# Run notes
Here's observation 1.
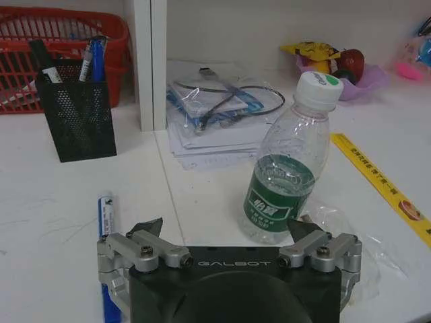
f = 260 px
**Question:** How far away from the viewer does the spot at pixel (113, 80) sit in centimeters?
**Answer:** 41.9 cm.

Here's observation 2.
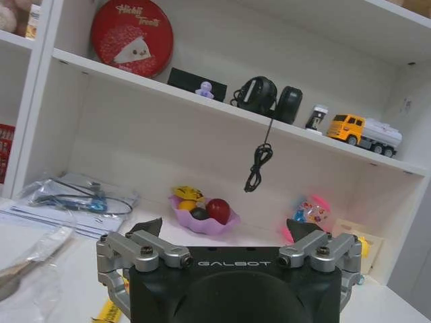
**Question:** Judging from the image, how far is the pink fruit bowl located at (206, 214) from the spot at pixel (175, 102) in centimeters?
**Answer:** 34.7 cm.

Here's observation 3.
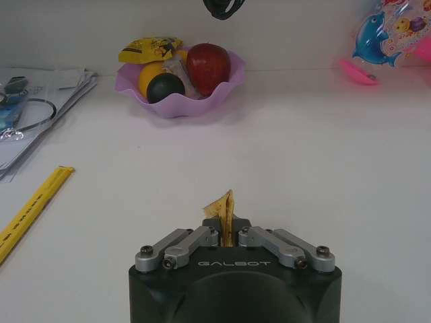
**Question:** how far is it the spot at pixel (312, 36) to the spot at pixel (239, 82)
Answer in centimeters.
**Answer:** 21.0 cm.

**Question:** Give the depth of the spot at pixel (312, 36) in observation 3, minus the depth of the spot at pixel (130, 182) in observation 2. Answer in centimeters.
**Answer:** -35.2 cm.

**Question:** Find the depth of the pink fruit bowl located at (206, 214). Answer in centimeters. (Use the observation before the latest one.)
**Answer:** 73.3 cm.

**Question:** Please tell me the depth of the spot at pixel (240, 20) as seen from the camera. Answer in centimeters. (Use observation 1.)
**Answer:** 59.1 cm.

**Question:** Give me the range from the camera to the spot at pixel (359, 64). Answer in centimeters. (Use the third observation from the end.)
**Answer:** 62.6 cm.

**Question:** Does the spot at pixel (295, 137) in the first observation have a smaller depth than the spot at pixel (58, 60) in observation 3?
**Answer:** Yes.

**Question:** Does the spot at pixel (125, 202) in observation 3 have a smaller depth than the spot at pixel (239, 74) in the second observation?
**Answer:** Yes.

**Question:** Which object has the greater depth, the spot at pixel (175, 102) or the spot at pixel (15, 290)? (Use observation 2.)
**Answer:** The spot at pixel (175, 102).

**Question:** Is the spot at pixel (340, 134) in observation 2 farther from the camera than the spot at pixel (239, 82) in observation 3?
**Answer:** Yes.

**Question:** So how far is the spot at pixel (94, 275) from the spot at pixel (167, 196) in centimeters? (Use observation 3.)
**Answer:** 10.8 cm.

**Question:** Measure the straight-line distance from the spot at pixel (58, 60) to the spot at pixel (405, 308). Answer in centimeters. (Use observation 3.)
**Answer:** 68.0 cm.

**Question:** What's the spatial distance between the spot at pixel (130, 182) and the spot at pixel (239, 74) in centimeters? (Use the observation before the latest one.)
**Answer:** 49.5 cm.

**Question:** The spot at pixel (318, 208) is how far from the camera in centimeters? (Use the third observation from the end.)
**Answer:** 33.7 cm.

